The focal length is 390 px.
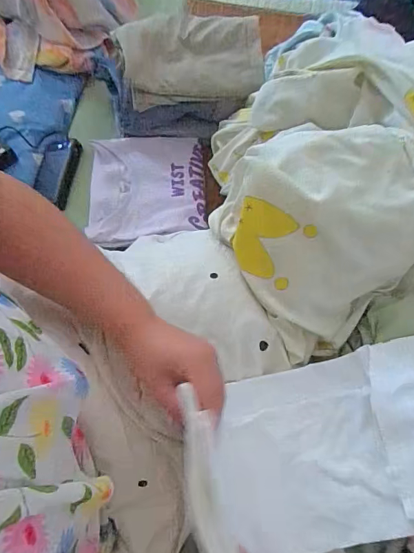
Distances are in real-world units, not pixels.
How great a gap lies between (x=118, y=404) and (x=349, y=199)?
326mm

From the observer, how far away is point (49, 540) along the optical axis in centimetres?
23.9

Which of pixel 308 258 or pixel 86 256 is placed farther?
pixel 308 258

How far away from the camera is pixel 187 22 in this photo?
75.0 cm

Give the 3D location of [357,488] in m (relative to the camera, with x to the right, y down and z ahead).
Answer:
(0.160, 0.227, 0.421)

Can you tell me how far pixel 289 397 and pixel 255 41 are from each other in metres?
0.631

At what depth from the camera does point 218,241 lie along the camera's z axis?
0.492 meters

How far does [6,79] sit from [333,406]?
0.895 metres

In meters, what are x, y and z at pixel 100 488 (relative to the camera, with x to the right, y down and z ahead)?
(-0.077, 0.151, 0.276)

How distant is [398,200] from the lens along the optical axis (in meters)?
0.450

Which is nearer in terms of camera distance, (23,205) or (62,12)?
(23,205)

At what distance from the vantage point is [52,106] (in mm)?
809

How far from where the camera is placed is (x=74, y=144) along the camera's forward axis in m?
0.782

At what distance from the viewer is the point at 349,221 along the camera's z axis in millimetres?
444

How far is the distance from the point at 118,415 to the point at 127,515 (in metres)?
0.089

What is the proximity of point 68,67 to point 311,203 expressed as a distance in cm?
68.2

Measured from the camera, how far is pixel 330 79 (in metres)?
0.549

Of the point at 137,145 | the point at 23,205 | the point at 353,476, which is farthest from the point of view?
the point at 137,145

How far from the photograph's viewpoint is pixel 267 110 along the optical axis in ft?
1.999

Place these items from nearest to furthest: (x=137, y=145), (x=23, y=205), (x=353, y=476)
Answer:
1. (x=23, y=205)
2. (x=353, y=476)
3. (x=137, y=145)

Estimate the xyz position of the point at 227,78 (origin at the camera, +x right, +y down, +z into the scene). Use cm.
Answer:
(3.4, -34.9, 70.0)

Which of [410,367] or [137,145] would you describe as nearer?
[410,367]

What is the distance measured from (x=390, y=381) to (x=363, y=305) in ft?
0.360
